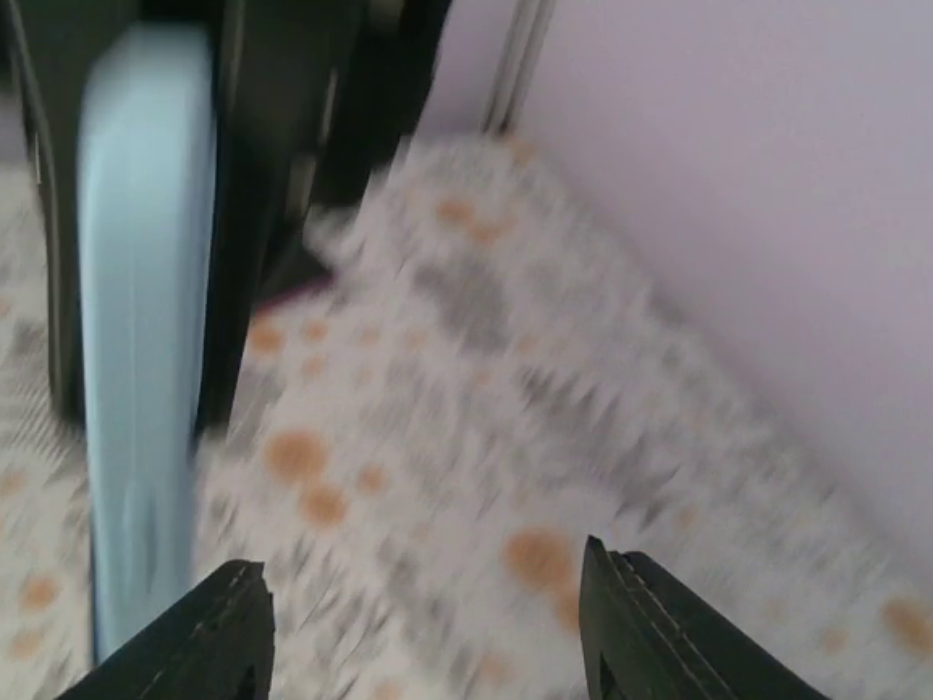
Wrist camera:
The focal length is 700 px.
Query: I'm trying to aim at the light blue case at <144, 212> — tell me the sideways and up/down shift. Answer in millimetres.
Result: 34 left / 52 up
